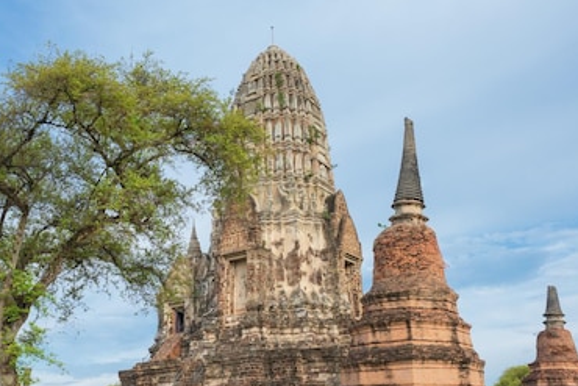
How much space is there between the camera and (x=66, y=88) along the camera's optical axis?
1376 cm

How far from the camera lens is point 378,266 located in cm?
2121

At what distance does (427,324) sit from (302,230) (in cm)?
1392

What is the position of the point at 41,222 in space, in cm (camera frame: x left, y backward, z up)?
(523, -1555, -61)

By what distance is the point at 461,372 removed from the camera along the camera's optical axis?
19.5 meters

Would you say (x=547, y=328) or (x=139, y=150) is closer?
(x=139, y=150)

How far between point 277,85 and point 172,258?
21.3m

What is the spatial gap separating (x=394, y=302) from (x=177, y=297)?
20.8ft

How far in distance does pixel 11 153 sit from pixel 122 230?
2.64 metres

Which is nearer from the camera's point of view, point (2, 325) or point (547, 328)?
point (2, 325)

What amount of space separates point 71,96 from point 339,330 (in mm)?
19527

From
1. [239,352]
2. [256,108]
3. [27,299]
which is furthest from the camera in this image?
[256,108]

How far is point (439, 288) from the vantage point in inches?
805

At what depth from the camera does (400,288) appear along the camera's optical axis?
20220 millimetres

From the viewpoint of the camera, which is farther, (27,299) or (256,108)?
(256,108)

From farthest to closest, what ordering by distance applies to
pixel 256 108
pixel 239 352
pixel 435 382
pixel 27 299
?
pixel 256 108 > pixel 239 352 > pixel 435 382 > pixel 27 299

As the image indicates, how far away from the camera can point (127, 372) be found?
33.5 metres

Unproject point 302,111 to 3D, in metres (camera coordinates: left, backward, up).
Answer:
(-0.58, -35.70, 3.76)

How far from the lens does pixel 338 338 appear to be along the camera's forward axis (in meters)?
30.6

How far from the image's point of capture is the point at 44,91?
1383 cm

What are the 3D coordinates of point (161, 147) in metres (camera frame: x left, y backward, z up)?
(2.62, -15.47, 0.94)

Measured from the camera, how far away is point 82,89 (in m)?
13.8

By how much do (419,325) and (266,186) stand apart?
15.8m
